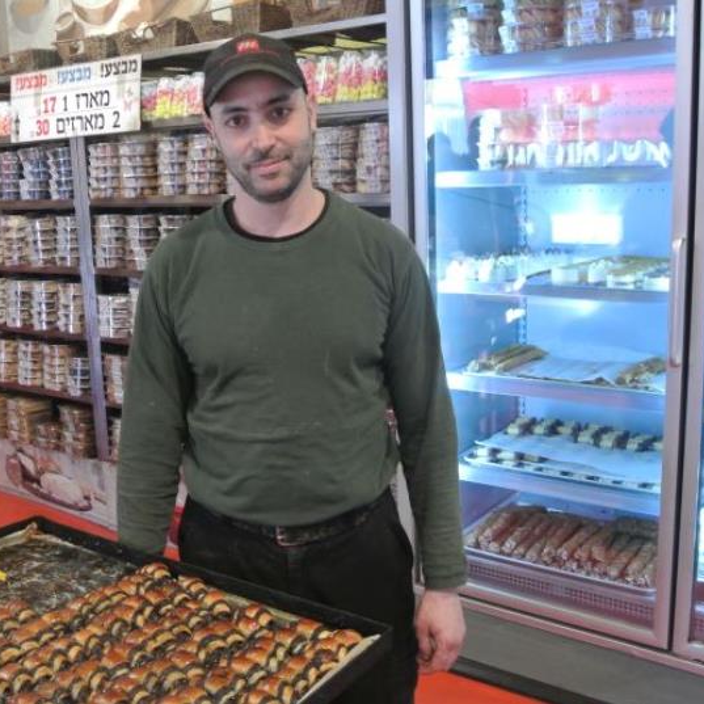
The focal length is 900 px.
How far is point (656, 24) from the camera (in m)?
2.68
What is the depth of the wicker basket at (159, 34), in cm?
396.5
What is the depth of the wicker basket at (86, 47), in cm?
425.8
